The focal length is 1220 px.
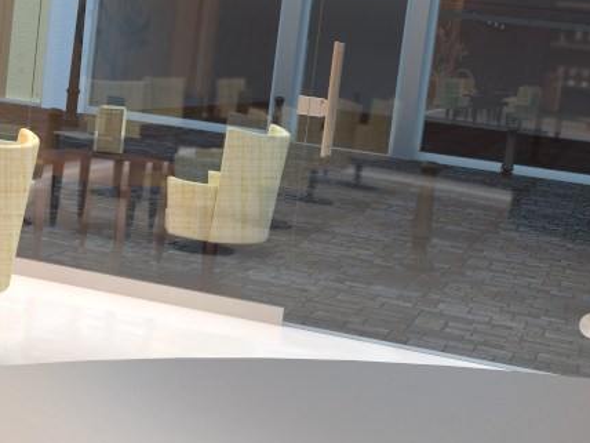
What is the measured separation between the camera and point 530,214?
6290 millimetres

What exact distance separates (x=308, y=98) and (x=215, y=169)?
25.5 inches

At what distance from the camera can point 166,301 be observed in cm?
683

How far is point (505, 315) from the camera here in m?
6.38

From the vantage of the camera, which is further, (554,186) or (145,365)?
(554,186)

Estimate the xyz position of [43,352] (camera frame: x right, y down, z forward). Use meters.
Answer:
(-1.15, 0.60, 5.53)

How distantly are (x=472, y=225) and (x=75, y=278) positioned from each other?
2.26m

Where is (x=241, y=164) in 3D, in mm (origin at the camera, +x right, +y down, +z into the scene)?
(-290, -308, 6643)

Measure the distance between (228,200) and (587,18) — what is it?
2079mm

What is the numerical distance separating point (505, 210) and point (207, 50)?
5.87 ft

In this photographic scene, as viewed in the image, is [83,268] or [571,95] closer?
[571,95]

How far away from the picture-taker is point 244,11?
6.55m

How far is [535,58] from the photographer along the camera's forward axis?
244 inches

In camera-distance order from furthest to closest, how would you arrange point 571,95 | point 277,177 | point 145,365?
point 277,177 → point 571,95 → point 145,365

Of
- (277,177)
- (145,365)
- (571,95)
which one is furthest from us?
(277,177)

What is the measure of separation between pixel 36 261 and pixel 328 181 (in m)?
1.80

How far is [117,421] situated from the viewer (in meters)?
1.34

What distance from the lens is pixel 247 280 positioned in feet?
22.0

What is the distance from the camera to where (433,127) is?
6361 millimetres

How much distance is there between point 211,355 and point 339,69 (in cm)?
167

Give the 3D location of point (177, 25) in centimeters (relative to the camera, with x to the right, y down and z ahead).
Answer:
(-65, -108, 665)

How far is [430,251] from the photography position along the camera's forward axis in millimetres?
6438

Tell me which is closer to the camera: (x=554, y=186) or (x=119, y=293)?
(x=554, y=186)
